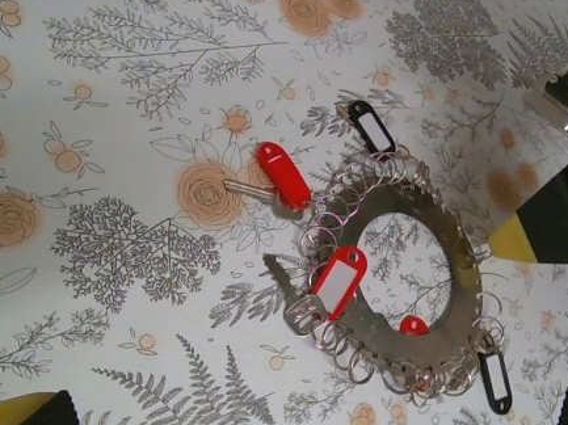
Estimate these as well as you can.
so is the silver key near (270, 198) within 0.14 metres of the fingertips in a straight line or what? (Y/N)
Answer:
N
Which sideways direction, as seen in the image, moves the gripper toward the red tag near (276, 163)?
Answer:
Left
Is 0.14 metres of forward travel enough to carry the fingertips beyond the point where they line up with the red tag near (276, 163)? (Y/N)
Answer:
N
